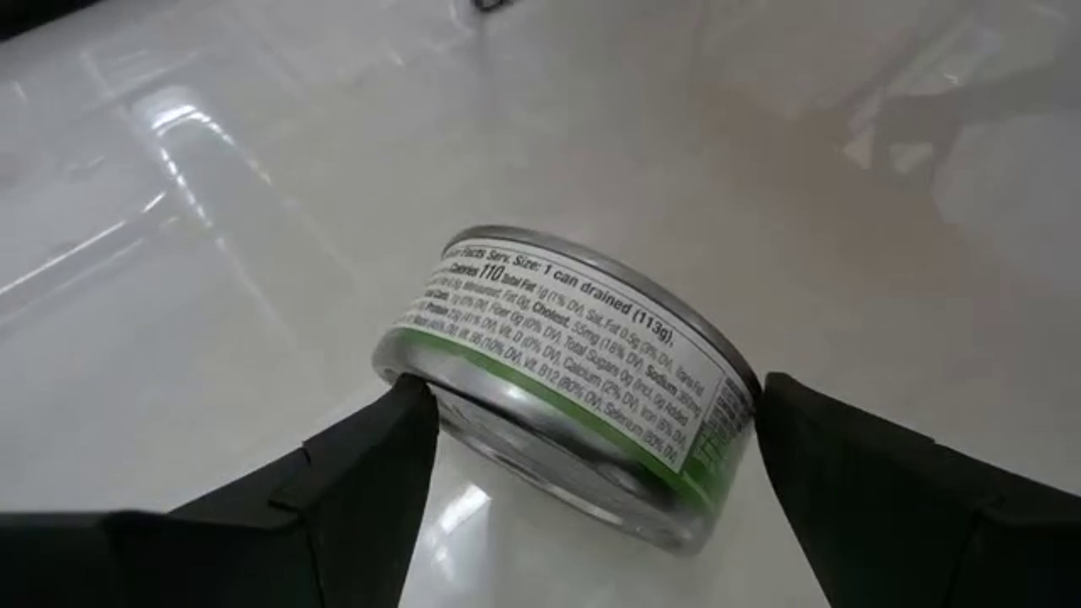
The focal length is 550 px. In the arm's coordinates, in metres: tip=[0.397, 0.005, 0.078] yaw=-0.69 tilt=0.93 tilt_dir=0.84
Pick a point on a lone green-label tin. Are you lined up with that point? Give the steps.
Lone green-label tin: at (566, 375)
Going straight down, the gripper lands at: (596, 405)
Offset right in the picture ≈ -0.007 m
Offset up in the picture ≈ -0.004 m
Picture right, in the arm's axes = (cos(yaw), sin(yaw)) = (cos(-0.69), sin(-0.69)) = (0.771, -0.637)
Picture up, in the arm's axes = (-sin(yaw), cos(yaw)) = (0.637, 0.771)
Move = offset right × picture right + offset up × picture up = -0.007 × (0.771, -0.637) + (-0.004) × (0.637, 0.771) = (-0.008, 0.001) m
Target = tip + move = (0.397, 0.005) + (-0.008, 0.001) = (0.389, 0.006) m
Distance to move = √((-0.008)² + 0.001²) = 0.008 m
Lined up (within 0.02 m)? 0.008 < 0.02, so yes
